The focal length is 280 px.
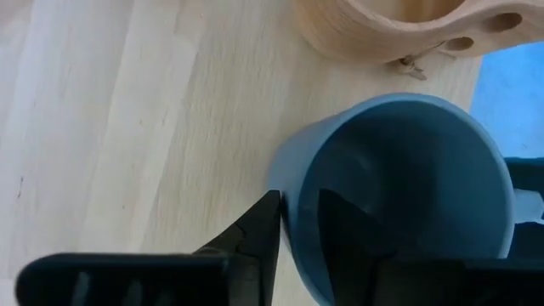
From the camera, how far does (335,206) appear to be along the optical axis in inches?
3.46

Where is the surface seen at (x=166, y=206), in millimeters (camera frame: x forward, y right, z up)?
(226, -89, -41)

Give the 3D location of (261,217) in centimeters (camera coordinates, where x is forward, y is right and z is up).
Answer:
(7.9, -0.4, -1.7)

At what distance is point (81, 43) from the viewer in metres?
0.290

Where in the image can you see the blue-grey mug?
(399, 178)

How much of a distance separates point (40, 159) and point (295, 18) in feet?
0.983

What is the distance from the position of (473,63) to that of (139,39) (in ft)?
0.944

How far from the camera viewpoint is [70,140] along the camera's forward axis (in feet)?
0.962

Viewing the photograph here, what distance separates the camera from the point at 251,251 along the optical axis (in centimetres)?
6.0

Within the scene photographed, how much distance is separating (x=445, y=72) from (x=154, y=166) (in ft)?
0.826

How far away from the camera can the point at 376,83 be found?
0.649 ft

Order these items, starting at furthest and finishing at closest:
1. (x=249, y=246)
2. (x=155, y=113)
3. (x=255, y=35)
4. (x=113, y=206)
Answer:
(x=113, y=206)
(x=155, y=113)
(x=255, y=35)
(x=249, y=246)

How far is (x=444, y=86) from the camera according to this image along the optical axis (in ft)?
0.697

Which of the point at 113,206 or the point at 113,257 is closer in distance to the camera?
the point at 113,257

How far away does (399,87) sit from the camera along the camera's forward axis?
200 mm

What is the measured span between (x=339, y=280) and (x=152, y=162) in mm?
209

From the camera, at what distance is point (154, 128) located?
9.53 inches
